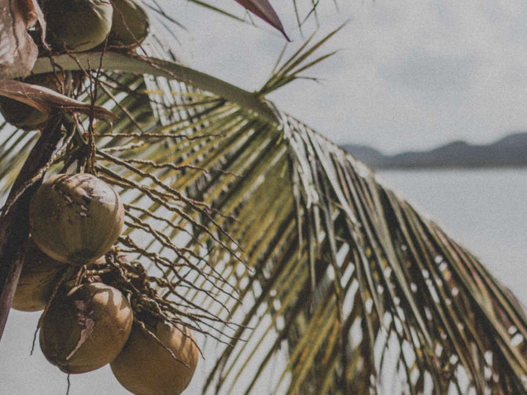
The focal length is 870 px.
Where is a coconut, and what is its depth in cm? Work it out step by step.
Location: (75, 217)
Edges: (28, 218), (124, 217)
Apparent size = √((124 - 28)² + (218 - 217)²) = 96 px
True size ≈ 19.6 cm
Depth = focal length × true size / apparent size = 870 × 19.6 / 96 = 177.6 cm
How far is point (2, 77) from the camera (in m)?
1.893
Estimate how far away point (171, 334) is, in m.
2.086
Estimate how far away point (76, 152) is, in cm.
203.9
